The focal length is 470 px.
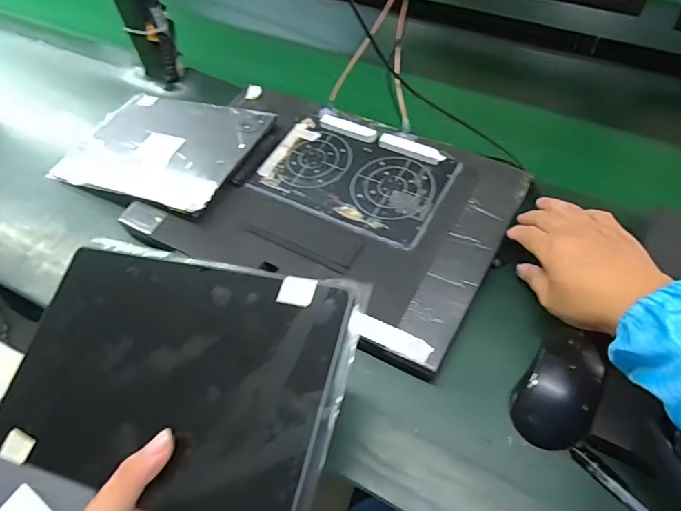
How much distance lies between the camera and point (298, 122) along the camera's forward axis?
1.942 feet

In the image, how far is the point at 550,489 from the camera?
359 millimetres

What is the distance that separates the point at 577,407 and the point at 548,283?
10.8 cm

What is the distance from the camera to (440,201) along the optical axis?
50.5cm

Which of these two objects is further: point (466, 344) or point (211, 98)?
point (211, 98)

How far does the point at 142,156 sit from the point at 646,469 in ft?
1.982

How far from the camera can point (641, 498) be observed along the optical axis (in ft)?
1.152

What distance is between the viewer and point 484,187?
1.673ft

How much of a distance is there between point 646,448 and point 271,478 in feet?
0.947

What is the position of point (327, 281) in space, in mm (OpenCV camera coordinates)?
(-8, 19, 330)

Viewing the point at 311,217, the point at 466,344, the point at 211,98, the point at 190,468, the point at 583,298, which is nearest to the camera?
the point at 190,468

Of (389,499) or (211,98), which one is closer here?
(389,499)

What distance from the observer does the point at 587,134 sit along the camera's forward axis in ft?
2.318

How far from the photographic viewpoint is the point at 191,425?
31.6 cm

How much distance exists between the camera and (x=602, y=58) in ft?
2.282

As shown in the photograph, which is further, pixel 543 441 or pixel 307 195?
pixel 307 195

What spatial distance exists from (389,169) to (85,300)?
32.8 centimetres

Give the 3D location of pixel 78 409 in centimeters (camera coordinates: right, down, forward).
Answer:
(-18.6, 11.0, 34.3)

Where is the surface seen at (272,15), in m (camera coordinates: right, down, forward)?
(-0.145, -0.521, 1.054)

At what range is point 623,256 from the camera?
14.14 inches

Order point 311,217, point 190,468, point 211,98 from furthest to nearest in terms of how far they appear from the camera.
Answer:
point 211,98 → point 311,217 → point 190,468

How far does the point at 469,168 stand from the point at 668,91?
14.55 inches

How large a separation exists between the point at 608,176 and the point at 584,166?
0.123 ft
